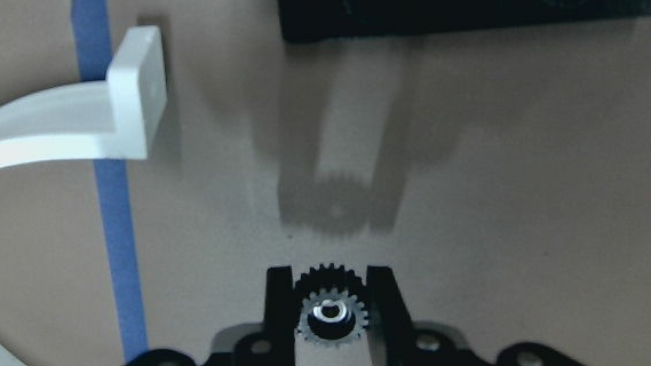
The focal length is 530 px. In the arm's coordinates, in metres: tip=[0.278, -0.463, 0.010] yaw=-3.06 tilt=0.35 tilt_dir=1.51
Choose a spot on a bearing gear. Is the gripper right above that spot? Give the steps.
Bearing gear: at (328, 293)
Spot straight below the gripper: (329, 299)
Offset right in the picture ≈ 0.000 m
Offset up in the picture ≈ 0.008 m
Picture right, in the arm's axes = (cos(yaw), sin(yaw)) = (cos(-3.06), sin(-3.06)) = (-0.997, -0.082)
Picture up, in the arm's axes = (-sin(yaw), cos(yaw)) = (0.082, -0.997)
Move = offset right · picture right + offset up · picture up = 0.000 · (-0.997, -0.082) + 0.008 · (0.082, -0.997) = (0.001, -0.008) m
Goal = tip + move = (0.278, -0.463) + (0.001, -0.008) = (0.279, -0.471) m
Length of the move = √(0.001² + (-0.008)²) = 0.008 m
Lined up (within 0.02 m)? 0.008 < 0.02, so yes
